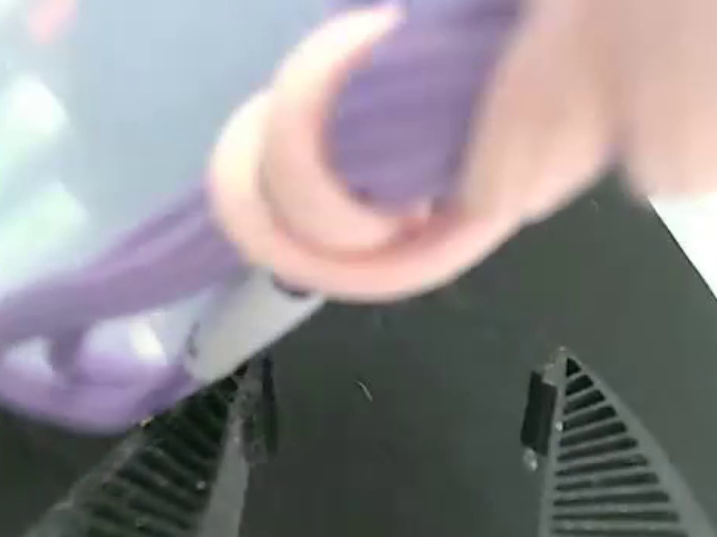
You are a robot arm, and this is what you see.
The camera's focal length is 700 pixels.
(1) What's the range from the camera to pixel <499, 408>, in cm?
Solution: 35.6 cm.
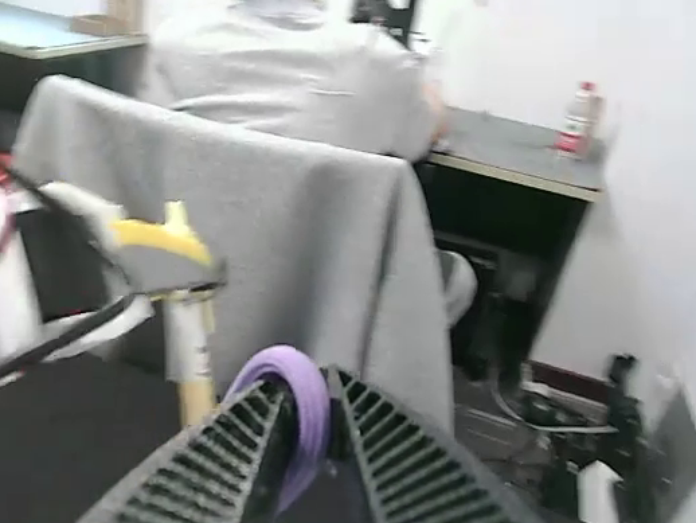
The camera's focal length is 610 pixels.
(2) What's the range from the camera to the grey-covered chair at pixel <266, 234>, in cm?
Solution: 68.5 cm.
